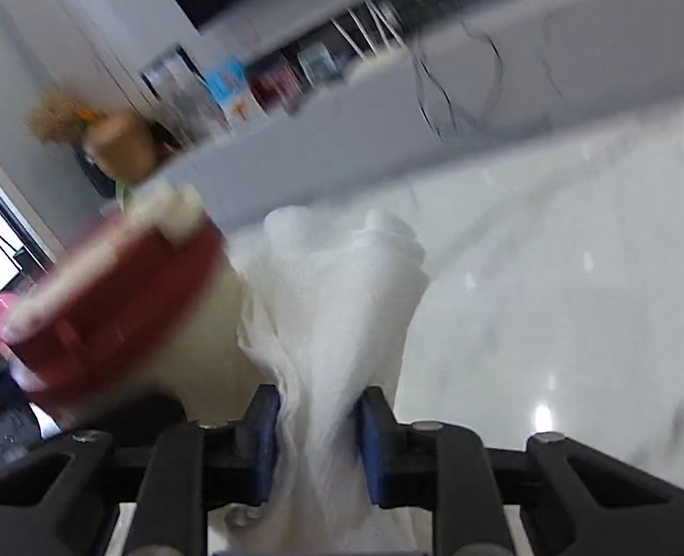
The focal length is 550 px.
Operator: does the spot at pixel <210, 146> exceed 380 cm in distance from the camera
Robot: no
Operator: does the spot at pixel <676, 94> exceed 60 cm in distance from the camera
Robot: yes
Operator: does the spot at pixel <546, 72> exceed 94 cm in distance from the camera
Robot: yes
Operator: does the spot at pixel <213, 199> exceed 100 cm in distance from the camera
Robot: yes
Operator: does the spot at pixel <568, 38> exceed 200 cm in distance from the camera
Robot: no
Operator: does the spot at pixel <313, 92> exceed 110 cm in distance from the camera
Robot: yes
